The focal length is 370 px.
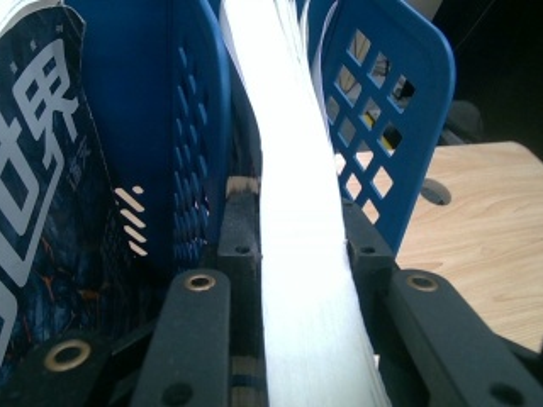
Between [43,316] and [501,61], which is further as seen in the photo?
[501,61]

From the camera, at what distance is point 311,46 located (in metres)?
0.192

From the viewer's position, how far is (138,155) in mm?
209

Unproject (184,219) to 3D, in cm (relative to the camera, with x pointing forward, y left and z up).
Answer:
(19.6, 4.7, -0.9)

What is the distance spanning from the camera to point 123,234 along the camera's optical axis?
0.739 ft

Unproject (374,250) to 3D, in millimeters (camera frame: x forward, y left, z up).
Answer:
(81, -22, -10)

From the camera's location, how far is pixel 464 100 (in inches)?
63.55

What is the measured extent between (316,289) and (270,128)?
0.150 feet

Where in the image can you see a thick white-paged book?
(299, 211)

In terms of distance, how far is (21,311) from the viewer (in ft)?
0.337

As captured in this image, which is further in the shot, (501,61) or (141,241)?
(501,61)

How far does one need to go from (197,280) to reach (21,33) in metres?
0.098

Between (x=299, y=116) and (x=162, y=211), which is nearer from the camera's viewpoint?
(x=299, y=116)

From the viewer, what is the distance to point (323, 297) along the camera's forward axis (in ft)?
0.250

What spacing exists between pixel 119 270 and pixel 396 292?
184mm

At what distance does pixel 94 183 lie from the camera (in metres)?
0.176

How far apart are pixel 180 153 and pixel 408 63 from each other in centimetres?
11.0

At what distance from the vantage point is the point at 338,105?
19.8cm
